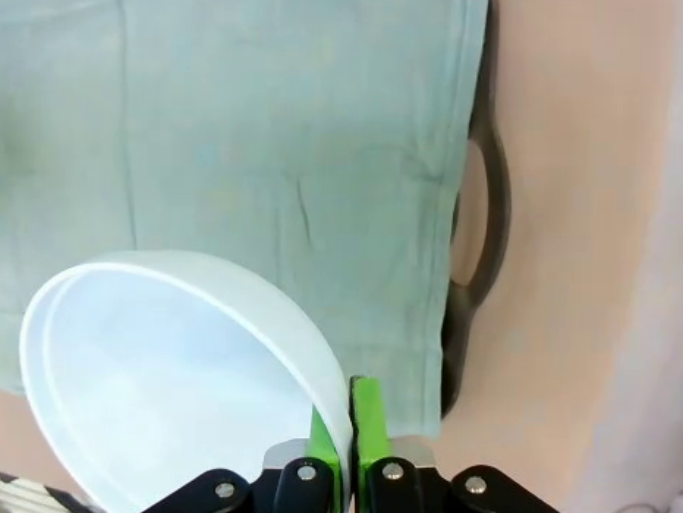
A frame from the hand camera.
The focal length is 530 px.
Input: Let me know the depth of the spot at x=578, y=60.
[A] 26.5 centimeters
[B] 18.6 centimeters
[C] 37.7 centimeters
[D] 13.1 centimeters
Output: A
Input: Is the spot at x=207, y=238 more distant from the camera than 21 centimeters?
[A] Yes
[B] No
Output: A
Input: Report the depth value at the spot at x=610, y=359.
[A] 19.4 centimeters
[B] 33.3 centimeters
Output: B
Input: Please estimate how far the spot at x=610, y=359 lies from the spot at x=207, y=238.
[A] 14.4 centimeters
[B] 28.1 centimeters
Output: B
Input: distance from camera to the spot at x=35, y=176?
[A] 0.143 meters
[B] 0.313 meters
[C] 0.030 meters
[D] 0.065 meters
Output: B
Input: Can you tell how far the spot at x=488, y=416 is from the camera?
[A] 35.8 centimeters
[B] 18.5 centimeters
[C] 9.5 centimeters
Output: A
